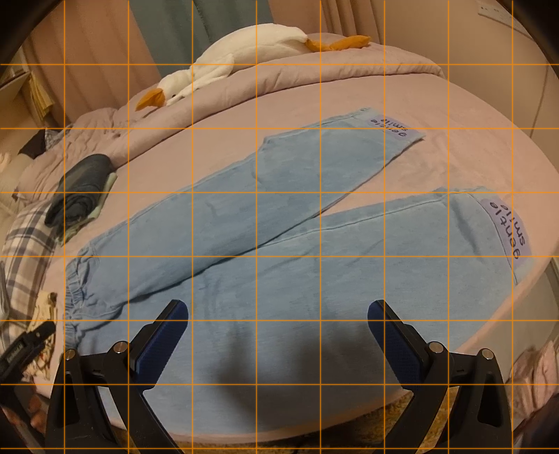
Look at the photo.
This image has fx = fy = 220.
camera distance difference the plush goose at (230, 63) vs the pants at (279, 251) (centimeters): 31.9
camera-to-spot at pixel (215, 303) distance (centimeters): 20.2
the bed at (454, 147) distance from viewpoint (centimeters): 24.7
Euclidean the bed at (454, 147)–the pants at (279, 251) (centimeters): 33.7
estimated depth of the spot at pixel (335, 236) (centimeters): 21.3
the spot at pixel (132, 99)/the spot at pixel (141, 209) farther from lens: spot at pixel (132, 99)
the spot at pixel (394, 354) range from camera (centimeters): 7.4
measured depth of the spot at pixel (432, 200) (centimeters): 20.7
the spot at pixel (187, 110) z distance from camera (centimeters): 49.3
